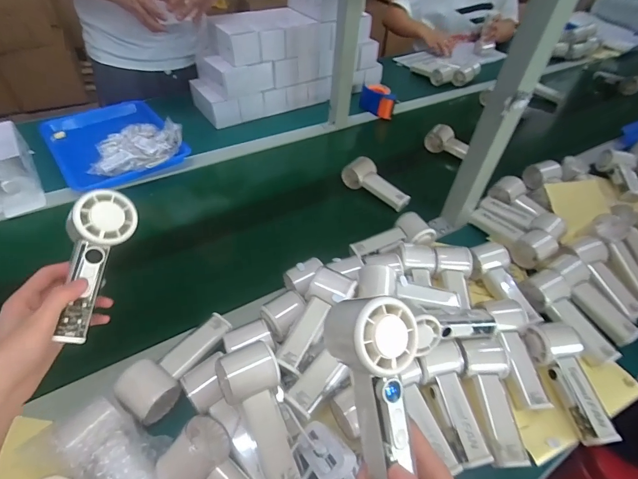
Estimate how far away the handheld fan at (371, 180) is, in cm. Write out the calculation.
Endpoints: (349, 163), (399, 211)
Actual size ≈ 15.2 cm
Size in pixels = √((399 - 349)² + (211 - 163)²) = 69 px
Focal length ≈ 340 px
Depth = focal length × actual size / size in pixels = 340 × 15.2 / 69 = 74.9 cm
